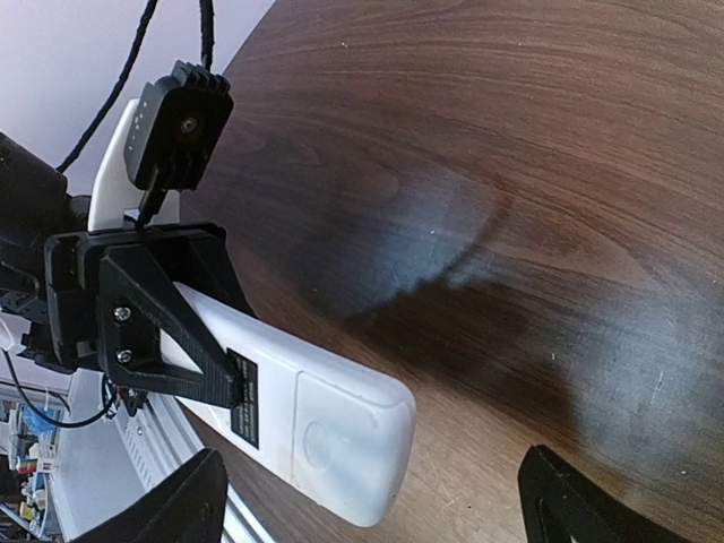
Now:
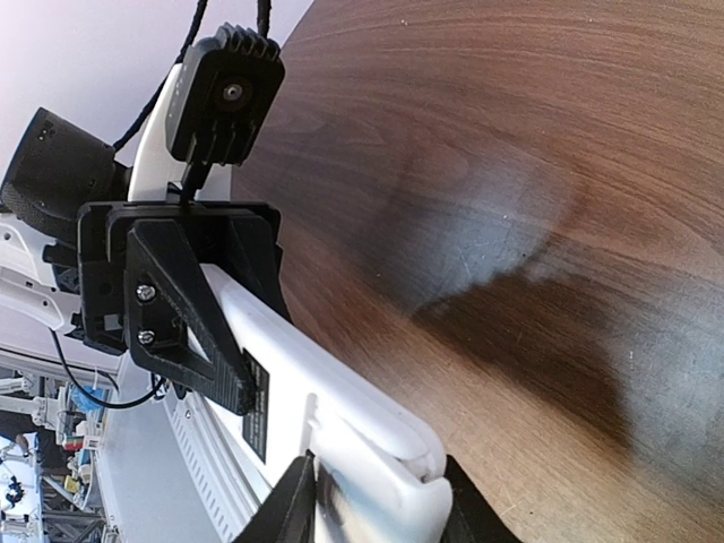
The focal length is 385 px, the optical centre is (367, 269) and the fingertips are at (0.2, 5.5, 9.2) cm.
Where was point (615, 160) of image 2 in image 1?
[537, 176]
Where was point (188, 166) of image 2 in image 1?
[146, 194]
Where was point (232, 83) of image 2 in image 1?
[188, 116]
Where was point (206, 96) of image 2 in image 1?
[166, 130]
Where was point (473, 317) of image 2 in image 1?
[403, 326]
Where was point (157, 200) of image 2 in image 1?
[116, 228]
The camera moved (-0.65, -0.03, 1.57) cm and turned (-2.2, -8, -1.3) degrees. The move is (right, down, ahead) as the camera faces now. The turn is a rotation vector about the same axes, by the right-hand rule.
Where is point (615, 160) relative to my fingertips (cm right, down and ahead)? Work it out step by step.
Same point in image 1: (537, 176)
Lens distortion: too large to triangulate
Depth ≈ 17.6 cm
Right of the camera ≈ 13.7 cm
Down from the camera ≈ -6.0 cm
From the fingertips = (right, down, depth) - fingertips = (13.7, -6.0, 17.6) - (0.2, 5.5, 9.2) = (13.5, -11.5, 8.4) cm
Between the fingers? no
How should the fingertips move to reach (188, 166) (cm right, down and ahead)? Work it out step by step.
Same point in image 1: (146, 194)
Lens distortion: too large to triangulate
Depth ≈ 15.0 cm
Right of the camera ≈ -7.7 cm
Down from the camera ≈ -4.4 cm
From the fingertips = (right, down, depth) - fingertips = (-7.7, -4.4, 15.0) - (0.2, 5.5, 9.2) = (-7.9, -9.9, 5.8) cm
Between the fingers? no
